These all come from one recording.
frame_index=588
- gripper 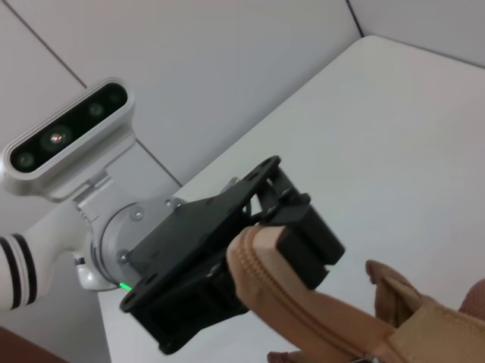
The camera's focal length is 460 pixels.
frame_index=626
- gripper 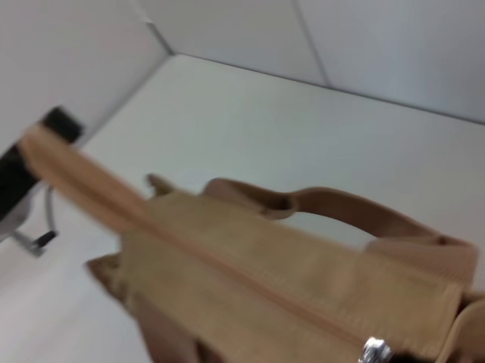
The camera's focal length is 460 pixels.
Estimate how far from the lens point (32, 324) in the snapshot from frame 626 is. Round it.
I'd say 63 cm.
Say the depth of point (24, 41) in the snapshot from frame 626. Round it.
It's 77 cm away.
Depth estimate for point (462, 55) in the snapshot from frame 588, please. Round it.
60 cm from the camera.
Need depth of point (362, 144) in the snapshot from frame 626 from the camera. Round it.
55 cm or so.
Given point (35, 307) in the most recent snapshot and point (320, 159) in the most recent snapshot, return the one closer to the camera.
Point (320, 159) in the most recent snapshot is closest.
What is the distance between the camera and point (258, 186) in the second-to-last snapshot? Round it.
19 cm or so.
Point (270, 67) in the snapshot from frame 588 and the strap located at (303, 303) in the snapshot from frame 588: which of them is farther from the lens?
Point (270, 67) in the snapshot from frame 588 sits farther back.
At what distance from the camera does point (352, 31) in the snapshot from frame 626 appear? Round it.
Roughly 51 cm from the viewpoint.
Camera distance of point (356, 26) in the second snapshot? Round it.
It's roughly 50 cm from the lens.
